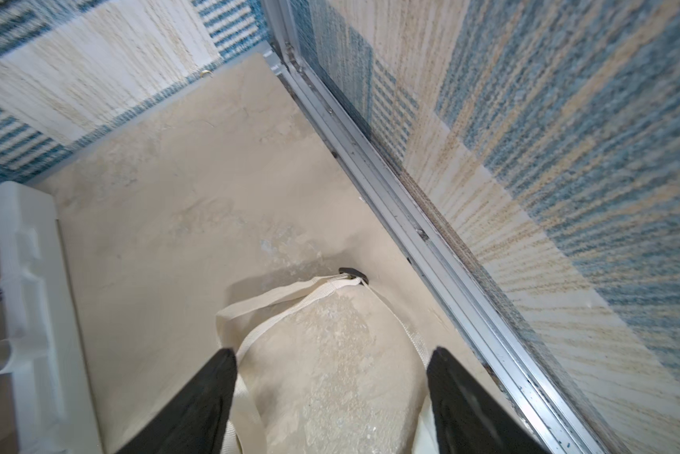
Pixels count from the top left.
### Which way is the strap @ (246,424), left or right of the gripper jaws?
Left

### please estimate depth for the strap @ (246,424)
25.0 centimetres

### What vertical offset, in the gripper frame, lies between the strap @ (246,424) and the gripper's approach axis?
18.7 centimetres down

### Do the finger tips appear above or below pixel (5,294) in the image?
Below

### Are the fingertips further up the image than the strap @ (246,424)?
Yes

